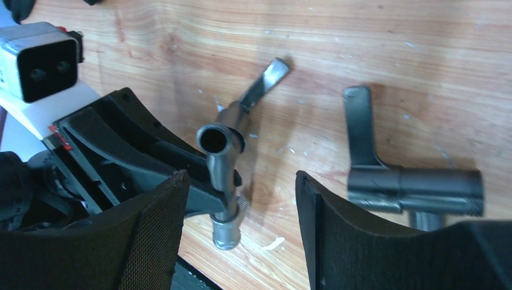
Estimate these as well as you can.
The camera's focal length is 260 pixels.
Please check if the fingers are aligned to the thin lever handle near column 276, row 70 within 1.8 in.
yes
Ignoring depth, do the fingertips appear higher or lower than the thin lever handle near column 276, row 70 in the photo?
lower
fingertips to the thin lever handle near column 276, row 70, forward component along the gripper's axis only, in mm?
80 mm
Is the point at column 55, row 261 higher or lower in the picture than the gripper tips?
lower
